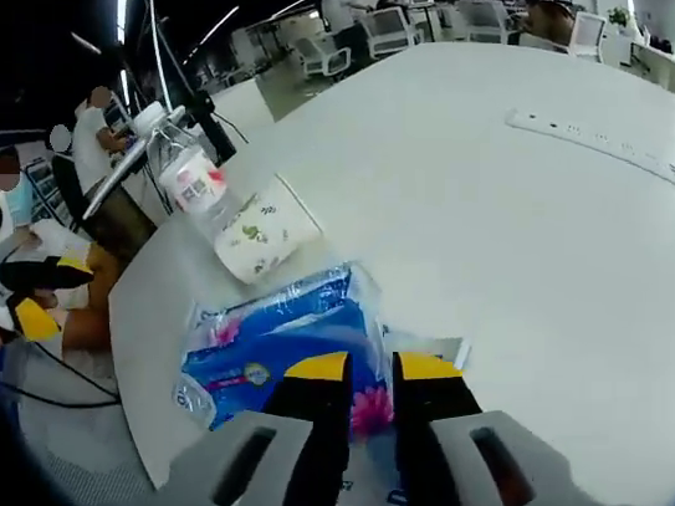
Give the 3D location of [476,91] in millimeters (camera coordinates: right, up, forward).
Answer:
(219, 260, 320)

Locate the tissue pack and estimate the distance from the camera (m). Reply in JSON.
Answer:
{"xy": [272, 342], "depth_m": 0.142}

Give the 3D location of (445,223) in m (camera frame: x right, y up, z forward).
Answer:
(0.085, 0.023, 0.194)

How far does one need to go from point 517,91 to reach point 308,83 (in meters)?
3.97

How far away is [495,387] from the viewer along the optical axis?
0.370ft

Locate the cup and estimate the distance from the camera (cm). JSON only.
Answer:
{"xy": [264, 231], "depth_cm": 19.1}

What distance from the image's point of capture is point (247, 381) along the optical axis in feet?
0.48

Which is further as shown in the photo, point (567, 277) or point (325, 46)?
point (325, 46)

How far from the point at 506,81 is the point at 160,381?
655 millimetres

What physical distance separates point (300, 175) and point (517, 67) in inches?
20.15

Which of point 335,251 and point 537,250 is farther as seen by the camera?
point 335,251

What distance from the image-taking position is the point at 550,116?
0.22m

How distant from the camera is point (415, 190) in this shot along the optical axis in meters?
0.23

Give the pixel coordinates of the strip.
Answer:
(602, 141)

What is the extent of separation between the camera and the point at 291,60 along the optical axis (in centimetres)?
411.0

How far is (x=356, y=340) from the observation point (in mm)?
128

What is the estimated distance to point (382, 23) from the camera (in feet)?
5.97

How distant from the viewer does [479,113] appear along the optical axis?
275mm

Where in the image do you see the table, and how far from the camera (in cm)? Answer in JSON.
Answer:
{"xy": [540, 267], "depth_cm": 14.0}

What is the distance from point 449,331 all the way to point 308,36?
3.13 m
